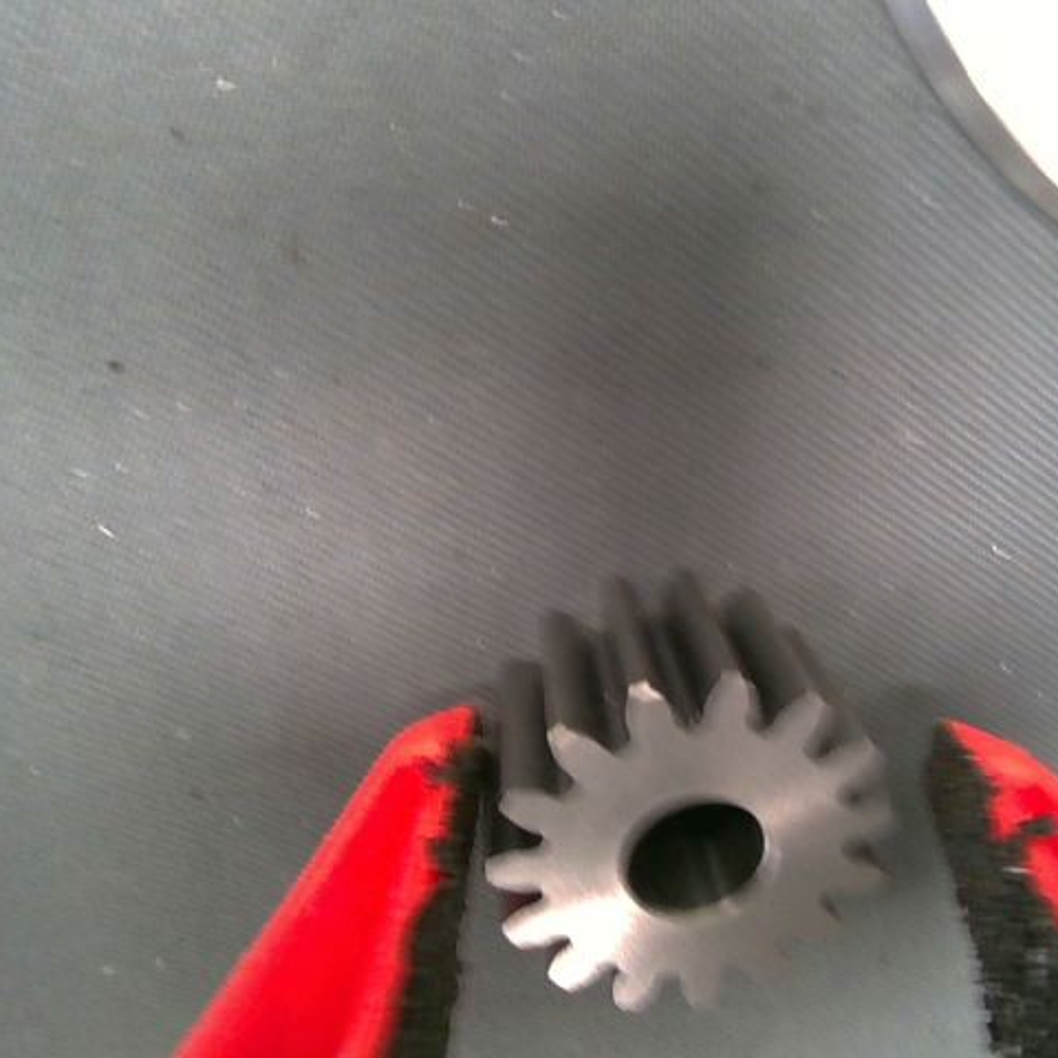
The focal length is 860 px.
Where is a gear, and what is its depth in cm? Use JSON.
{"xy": [699, 838], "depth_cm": 8.8}
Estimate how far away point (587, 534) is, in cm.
10.1
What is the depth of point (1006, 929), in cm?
7.7
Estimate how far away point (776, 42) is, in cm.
8.4
